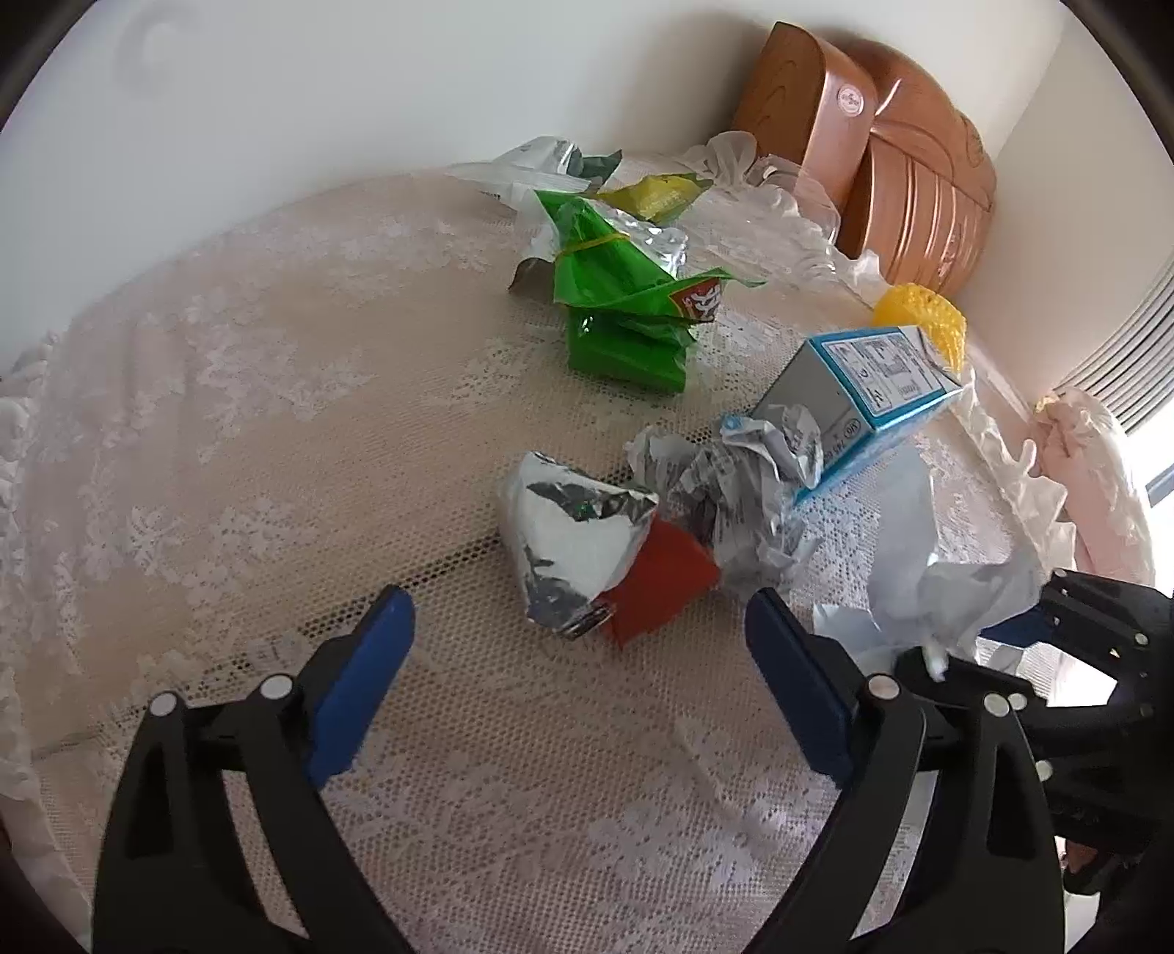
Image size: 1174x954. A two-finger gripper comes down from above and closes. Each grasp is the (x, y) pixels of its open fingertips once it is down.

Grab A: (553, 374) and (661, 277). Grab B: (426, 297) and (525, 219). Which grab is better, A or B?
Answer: A

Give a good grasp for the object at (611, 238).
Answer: [[517, 303], [721, 324]]

